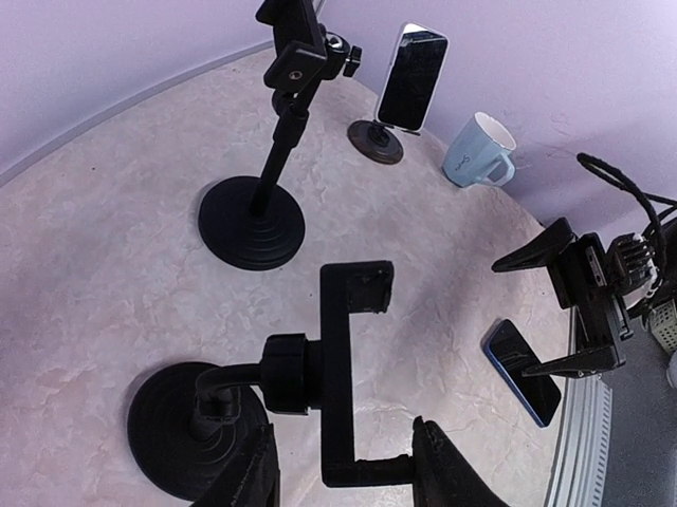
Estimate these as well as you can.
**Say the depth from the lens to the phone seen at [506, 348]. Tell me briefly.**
About 16.8in from the camera.

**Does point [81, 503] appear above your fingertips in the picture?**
No.

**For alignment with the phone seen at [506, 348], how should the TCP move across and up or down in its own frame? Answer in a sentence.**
Aligning the claw with the phone seen at [506, 348] in the tool frame takes 8.2in to the right and 8.1in down.

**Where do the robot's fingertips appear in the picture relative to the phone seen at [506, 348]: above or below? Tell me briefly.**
The robot's fingertips appear below the phone seen at [506, 348] in the picture.

